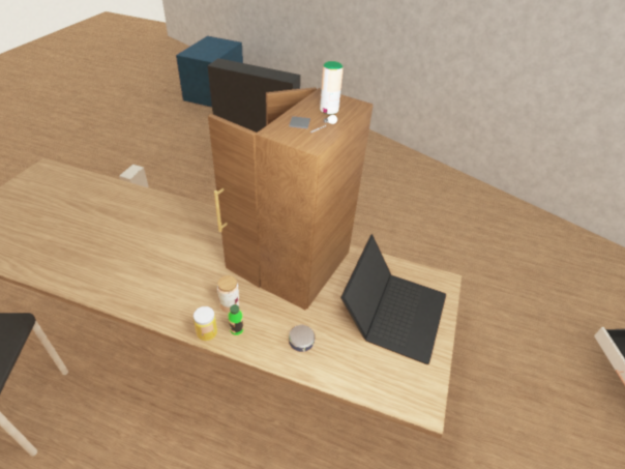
If you measured straight from the jar @ (x=205, y=323) to the bottle @ (x=235, y=320) with a ruler, what would you get, in m? Return JSON. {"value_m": 0.09}
From where this photo was taken, how far away is the bottle @ (x=235, y=320), in m? Return JSON. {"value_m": 1.34}
How far is the jar @ (x=205, y=323) from where the picture was taken, in m? Return JSON. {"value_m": 1.31}
How do the surface at (x=158, y=418) and the can @ (x=331, y=87) compare, which is closer to the camera? Return JSON. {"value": "can @ (x=331, y=87)"}
nearer the camera? the surface at (x=311, y=279) or the surface at (x=344, y=254)
Return JSON. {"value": "surface at (x=311, y=279)"}
Tell me how far into the scene the surface at (x=248, y=279) sits, measured from the camera. Report lengths in m. Return JSON. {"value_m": 1.55}
Where along the depth axis is the surface at (x=368, y=328), counting from the camera, in m? Return JSON. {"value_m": 1.42}
what is distance of the surface at (x=346, y=189) to the camera
Report lengths in m. Return JSON. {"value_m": 1.36}
